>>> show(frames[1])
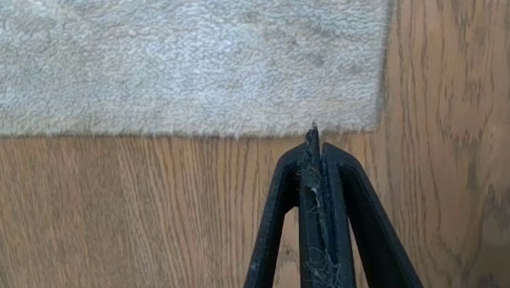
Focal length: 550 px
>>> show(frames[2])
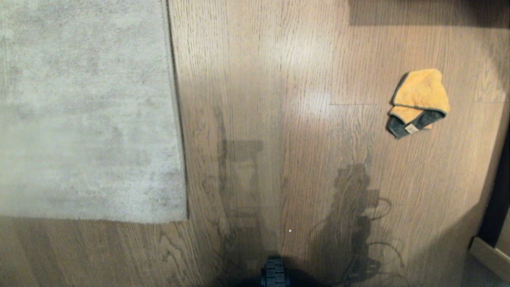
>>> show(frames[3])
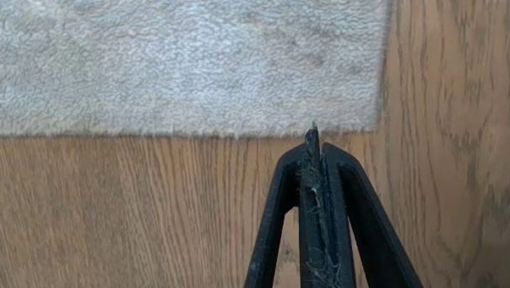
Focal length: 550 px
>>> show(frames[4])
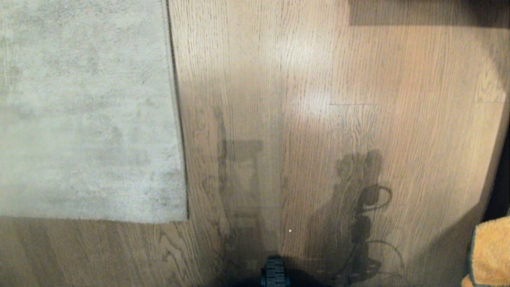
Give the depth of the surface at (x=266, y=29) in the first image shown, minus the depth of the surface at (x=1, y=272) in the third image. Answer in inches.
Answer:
-4.6
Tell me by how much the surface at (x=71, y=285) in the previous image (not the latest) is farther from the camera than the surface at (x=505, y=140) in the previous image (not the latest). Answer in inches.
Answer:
3.0
